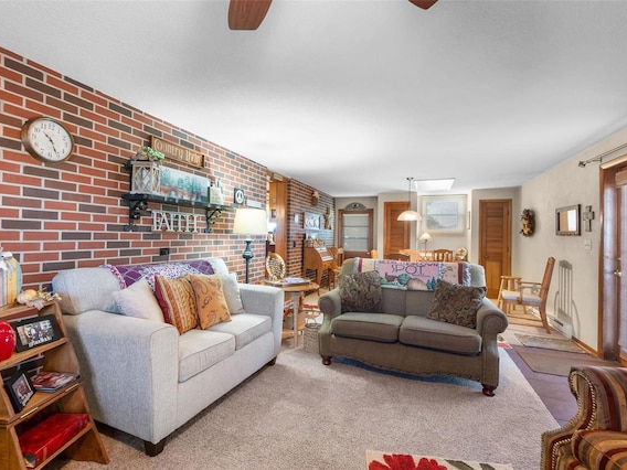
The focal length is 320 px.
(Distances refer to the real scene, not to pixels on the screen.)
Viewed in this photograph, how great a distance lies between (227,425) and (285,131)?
2.47 metres

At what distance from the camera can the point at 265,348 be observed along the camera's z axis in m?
2.74

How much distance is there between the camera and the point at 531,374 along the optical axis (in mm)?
2871

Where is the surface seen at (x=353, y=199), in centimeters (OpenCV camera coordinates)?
(106, -95, 852)

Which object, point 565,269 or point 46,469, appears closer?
point 46,469

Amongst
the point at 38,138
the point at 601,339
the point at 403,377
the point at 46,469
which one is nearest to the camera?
the point at 46,469

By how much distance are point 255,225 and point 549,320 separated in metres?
4.23

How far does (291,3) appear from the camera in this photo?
1.41 metres

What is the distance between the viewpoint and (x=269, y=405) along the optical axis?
7.38 ft

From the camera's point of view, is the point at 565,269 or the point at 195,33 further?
the point at 565,269

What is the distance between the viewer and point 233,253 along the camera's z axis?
3.96 metres

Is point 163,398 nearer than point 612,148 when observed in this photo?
Yes

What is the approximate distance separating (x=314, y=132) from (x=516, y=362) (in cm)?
298

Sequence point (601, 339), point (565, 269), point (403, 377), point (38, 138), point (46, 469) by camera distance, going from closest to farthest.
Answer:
point (46, 469), point (38, 138), point (403, 377), point (601, 339), point (565, 269)

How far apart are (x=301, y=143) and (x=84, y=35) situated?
2.15 m

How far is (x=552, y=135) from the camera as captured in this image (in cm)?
315

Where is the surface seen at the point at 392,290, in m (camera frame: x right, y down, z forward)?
(0.80, 0.56, 3.27)

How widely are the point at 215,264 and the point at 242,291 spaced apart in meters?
0.42

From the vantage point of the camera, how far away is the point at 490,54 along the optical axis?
1795 millimetres

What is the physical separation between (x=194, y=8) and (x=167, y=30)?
26 centimetres

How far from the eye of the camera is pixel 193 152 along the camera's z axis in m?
3.27

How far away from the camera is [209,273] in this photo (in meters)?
2.97

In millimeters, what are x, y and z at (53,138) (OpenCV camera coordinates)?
(-1659, -616, 2045)
